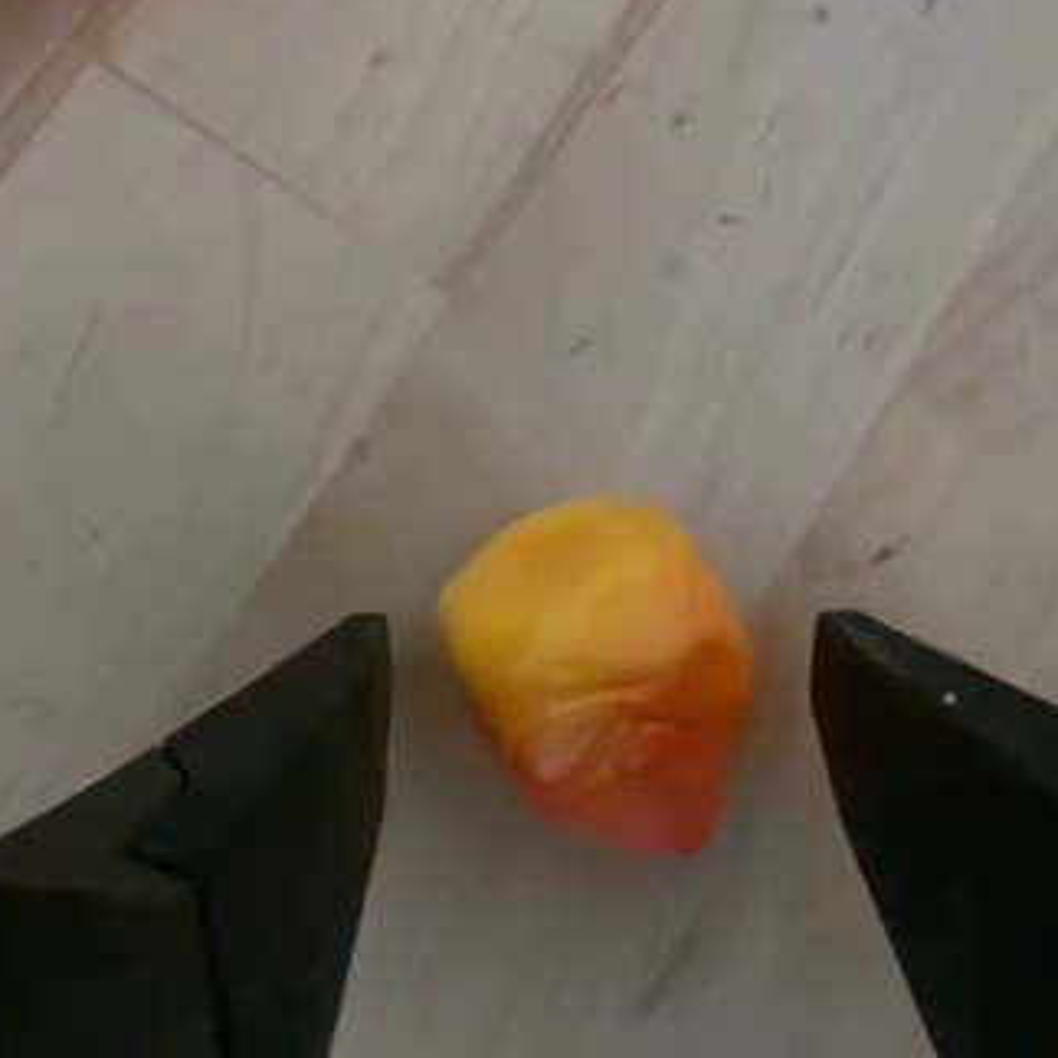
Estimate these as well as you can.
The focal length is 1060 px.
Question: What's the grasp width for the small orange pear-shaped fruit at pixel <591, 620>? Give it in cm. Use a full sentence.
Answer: The breadth of the small orange pear-shaped fruit at pixel <591, 620> is about 2.4 centimeters.

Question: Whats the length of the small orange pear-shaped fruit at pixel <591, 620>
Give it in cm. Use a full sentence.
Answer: End to end, the small orange pear-shaped fruit at pixel <591, 620> spans about 3.6 centimeters.

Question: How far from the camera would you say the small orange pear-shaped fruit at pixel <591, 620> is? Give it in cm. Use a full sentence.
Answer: Looking through the camera, the small orange pear-shaped fruit at pixel <591, 620> is about 9.3 centimeters away.

